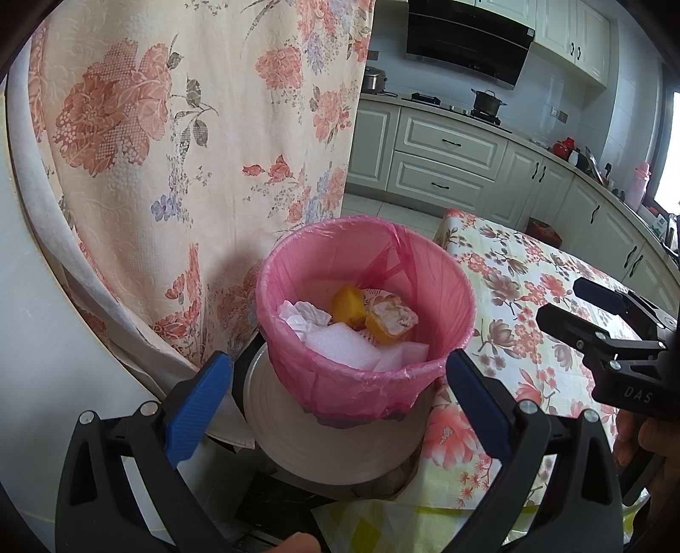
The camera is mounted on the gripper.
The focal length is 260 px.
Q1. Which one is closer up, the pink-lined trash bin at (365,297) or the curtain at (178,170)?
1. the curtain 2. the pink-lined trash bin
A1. 1

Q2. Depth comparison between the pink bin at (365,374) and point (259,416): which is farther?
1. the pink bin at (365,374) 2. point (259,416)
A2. 2

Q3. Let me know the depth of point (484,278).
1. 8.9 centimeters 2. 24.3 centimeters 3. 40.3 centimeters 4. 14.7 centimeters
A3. 3

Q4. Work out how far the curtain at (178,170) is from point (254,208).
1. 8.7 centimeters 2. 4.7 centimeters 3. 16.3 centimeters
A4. 3

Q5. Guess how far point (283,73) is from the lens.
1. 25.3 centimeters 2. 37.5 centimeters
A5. 1

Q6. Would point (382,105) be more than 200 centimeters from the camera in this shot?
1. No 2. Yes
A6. 1

